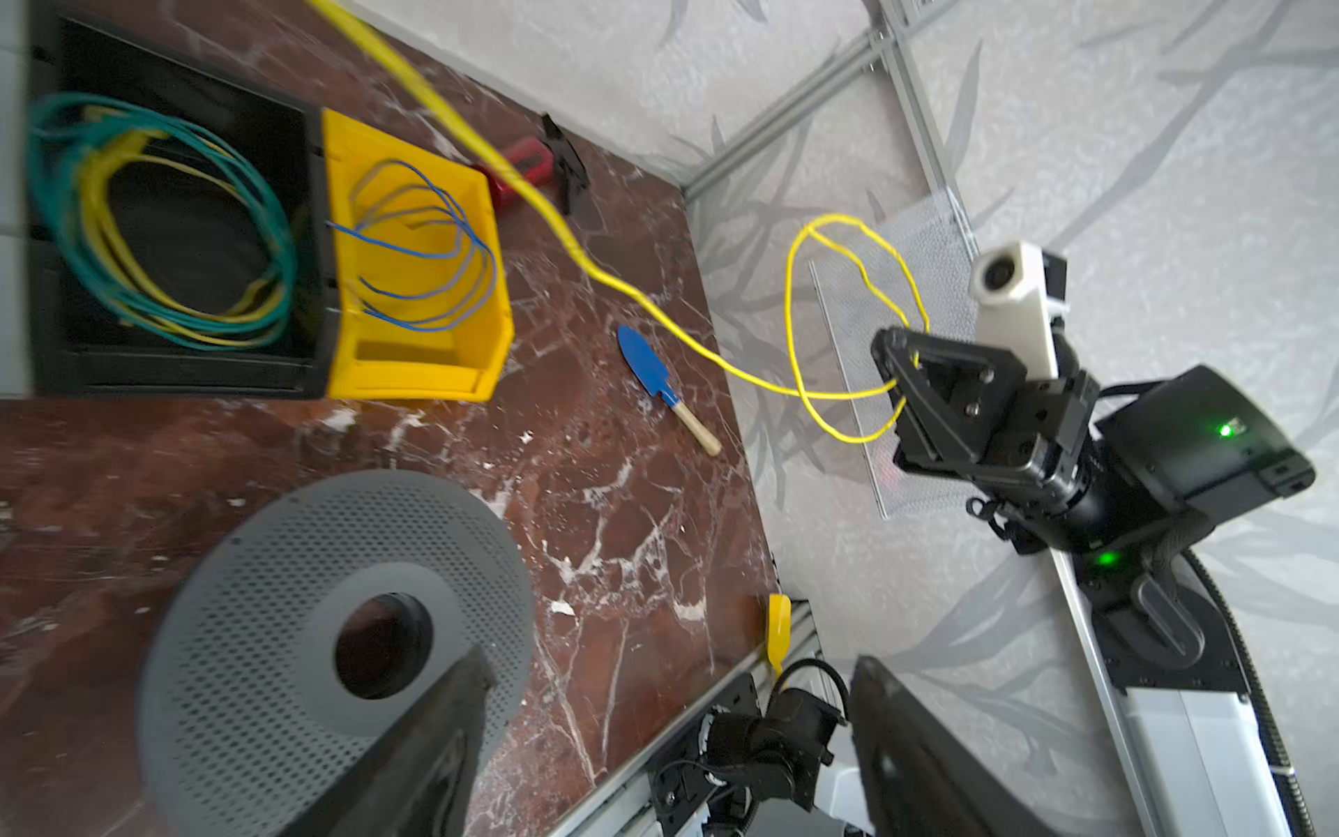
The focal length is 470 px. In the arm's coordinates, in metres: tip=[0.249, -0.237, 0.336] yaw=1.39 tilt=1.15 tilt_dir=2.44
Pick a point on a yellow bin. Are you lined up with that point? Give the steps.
Yellow bin: pixel (383, 347)
Going straight down, the gripper lands at: (297, 671)
Error right in the picture ~ 0.011 m
Error up in the picture ~ 0.222 m
Picture right, in the arm's axes = (cos(yaw), sin(yaw)) = (cos(1.39), sin(1.39)) = (0.180, 0.984)
Picture up, in the arm's axes = (-sin(yaw), cos(yaw)) = (-0.984, 0.180)
Move = error right * picture right + error up * picture up = 0.011 * (0.180, 0.984) + 0.222 * (-0.984, 0.180) = (-0.216, 0.051) m
Goal = tip + move = (0.249, -0.237) + (-0.216, 0.051) = (0.033, -0.186) m
Distance to move = sqrt((-0.216)**2 + 0.051**2) = 0.222 m
Lined up (within 0.02 m)? 0.222 >= 0.02, so no
